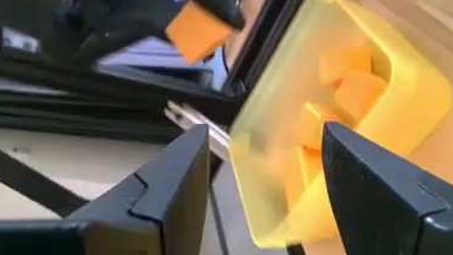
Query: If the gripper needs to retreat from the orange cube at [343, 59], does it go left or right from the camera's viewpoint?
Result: left
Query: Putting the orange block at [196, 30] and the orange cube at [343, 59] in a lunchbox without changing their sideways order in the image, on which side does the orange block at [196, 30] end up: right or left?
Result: left
